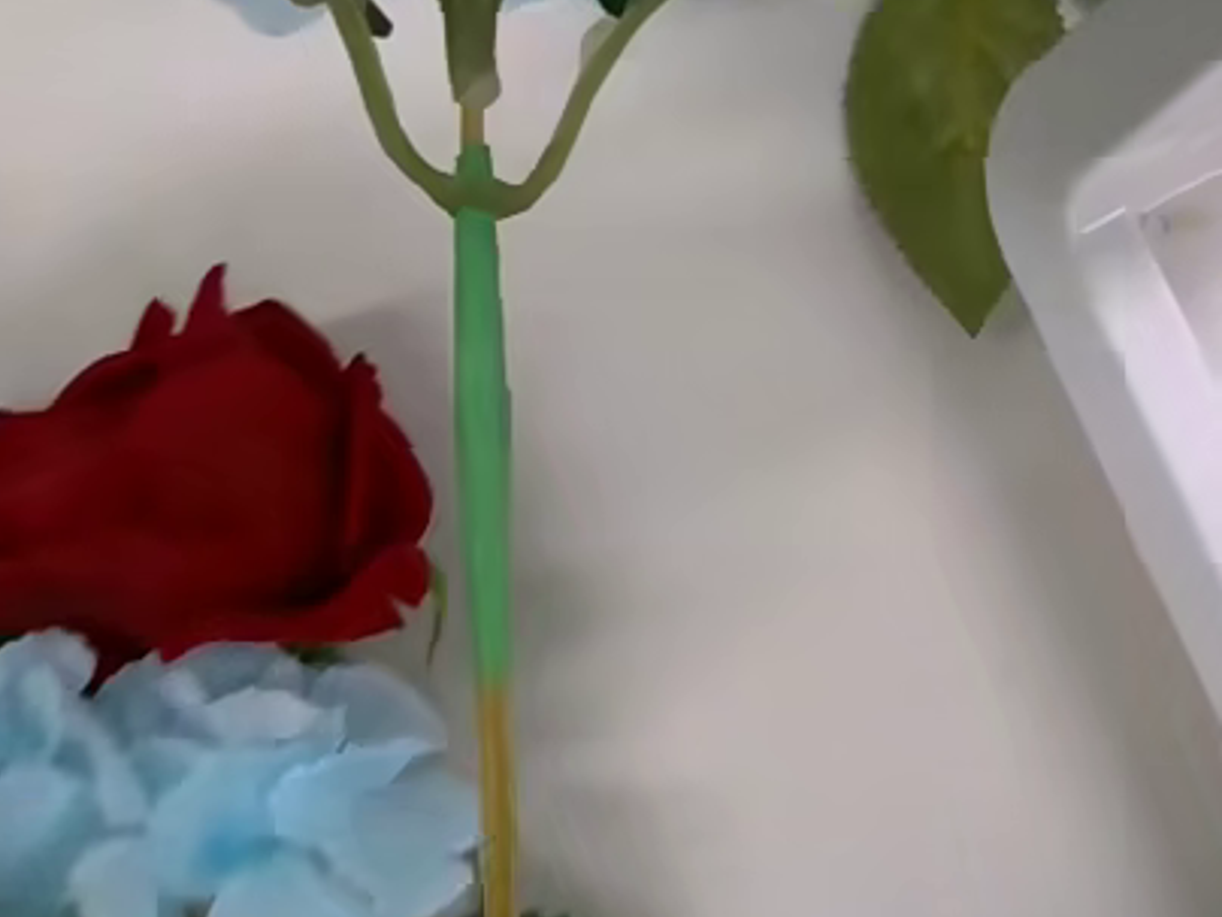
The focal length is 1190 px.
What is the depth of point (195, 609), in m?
0.202
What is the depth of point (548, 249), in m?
0.244
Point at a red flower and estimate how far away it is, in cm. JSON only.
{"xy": [216, 473], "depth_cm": 20.2}
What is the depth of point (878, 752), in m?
0.238
